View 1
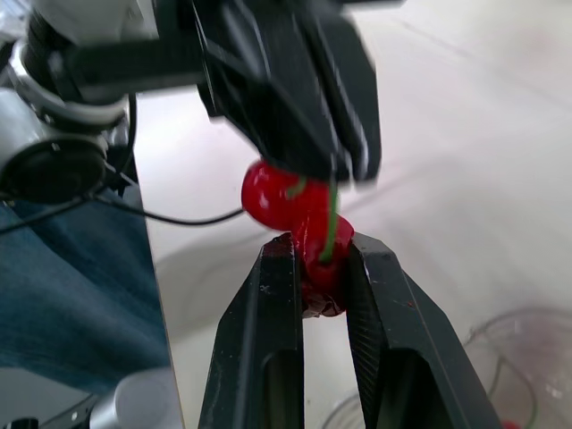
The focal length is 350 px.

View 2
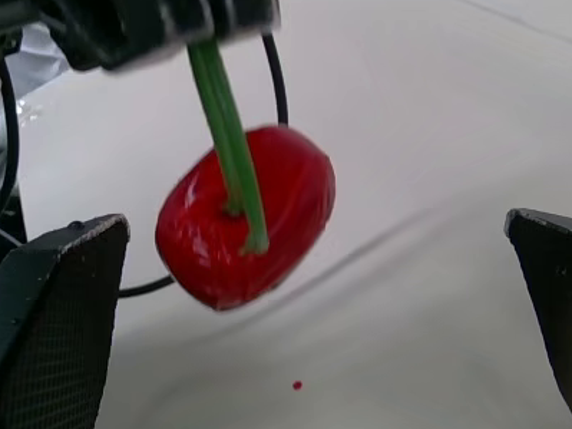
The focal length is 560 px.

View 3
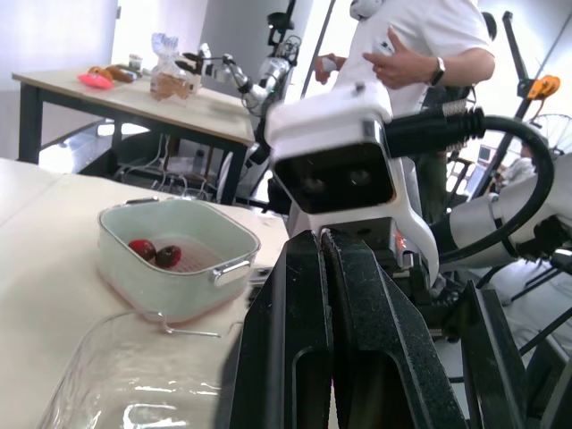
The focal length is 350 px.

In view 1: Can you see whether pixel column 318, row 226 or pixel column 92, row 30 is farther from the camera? pixel column 92, row 30
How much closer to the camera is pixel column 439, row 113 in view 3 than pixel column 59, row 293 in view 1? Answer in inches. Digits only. 16.0
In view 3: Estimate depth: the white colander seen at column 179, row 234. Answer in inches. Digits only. 19.0
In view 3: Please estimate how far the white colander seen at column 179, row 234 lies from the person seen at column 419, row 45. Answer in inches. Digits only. 34.3
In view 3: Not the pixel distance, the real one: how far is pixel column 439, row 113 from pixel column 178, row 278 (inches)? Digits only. 11.2
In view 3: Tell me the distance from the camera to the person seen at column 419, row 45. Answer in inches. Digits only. 38.3
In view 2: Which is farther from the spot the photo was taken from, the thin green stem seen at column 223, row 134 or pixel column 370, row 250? pixel column 370, row 250
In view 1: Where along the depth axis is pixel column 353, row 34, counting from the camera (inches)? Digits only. 3.0
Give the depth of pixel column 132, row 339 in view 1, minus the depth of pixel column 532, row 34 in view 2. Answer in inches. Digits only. 9.8
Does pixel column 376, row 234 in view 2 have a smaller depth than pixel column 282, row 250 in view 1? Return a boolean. false
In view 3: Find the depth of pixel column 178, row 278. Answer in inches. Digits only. 13.2
